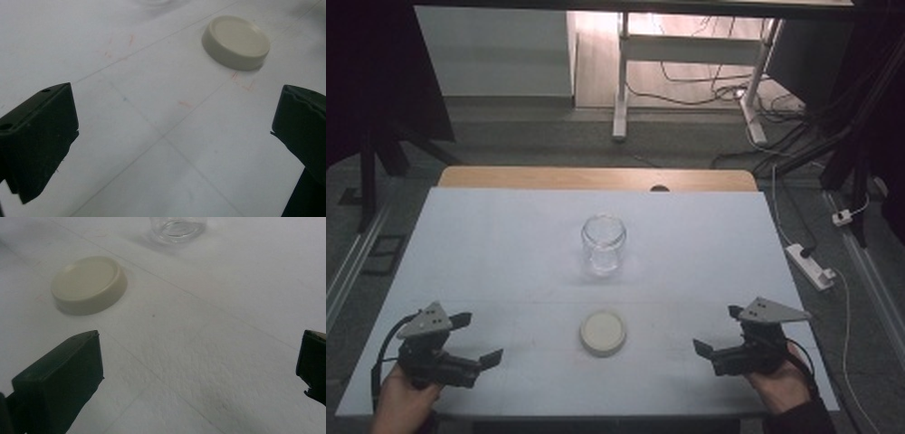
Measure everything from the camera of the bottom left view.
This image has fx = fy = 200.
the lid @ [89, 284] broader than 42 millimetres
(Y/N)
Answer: Y.
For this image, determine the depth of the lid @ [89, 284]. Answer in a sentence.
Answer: From the lens, the lid @ [89, 284] is about 8.6 inches away.
